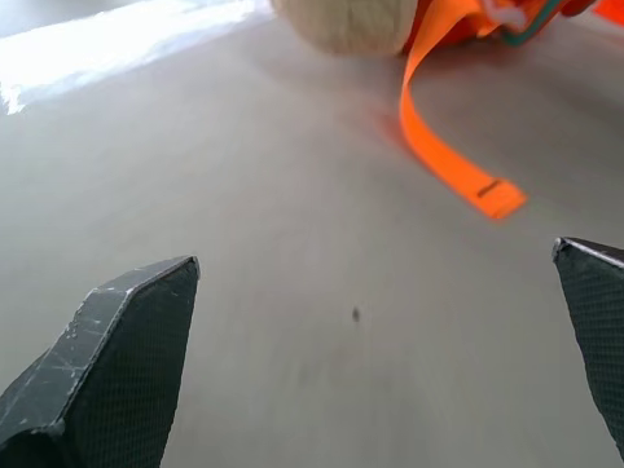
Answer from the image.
If I'm looking through this camera, how far away is the surface at column 91, row 32?
285 mm

Depth reading at the surface at column 370, row 354?
164 mm

What distance separates the surface at column 144, row 40 from the camera?
288 mm

Please tell me whether the surface at column 73, row 120 or the surface at column 284, row 241 is farther from the camera.
the surface at column 73, row 120

Guess how far the surface at column 206, row 149 is from the lens.
230 mm

Checking: how far is the surface at column 144, row 40 from the surface at column 91, row 32?
28 mm

Kindly provide the distance between the surface at column 379, row 177 and the surface at column 206, row 149.
79 mm

